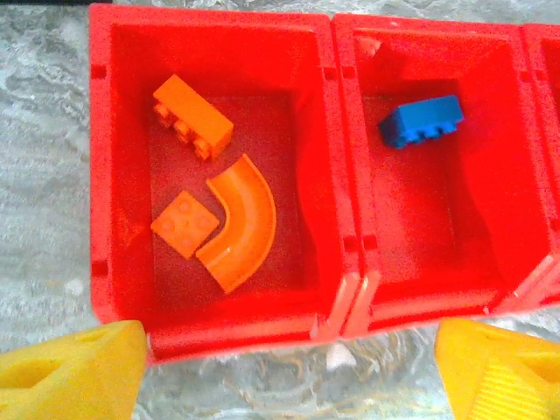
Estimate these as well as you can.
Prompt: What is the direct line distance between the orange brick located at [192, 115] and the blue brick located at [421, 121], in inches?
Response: It comes to 6.0 inches.

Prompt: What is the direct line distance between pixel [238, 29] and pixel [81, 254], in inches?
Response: It comes to 6.5 inches.

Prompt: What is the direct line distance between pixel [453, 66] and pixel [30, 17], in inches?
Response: It comes to 11.2 inches.

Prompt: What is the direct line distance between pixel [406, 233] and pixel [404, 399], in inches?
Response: It comes to 4.7 inches.

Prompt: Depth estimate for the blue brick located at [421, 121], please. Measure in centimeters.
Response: Around 23.5 centimeters.

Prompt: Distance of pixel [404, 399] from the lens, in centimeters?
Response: That's 24.2 centimeters.

